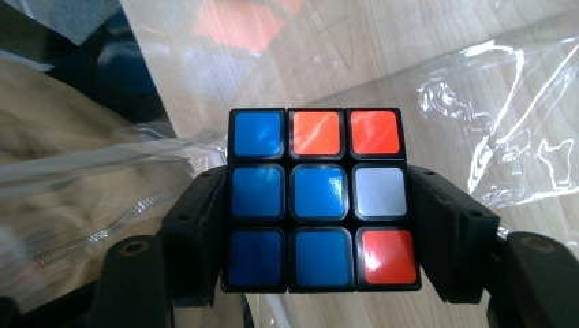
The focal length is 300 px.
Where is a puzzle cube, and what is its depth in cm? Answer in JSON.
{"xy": [322, 198], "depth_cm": 8.9}
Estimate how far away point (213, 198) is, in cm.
7.9
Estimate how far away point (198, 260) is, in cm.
6.7
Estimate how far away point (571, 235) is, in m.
0.187
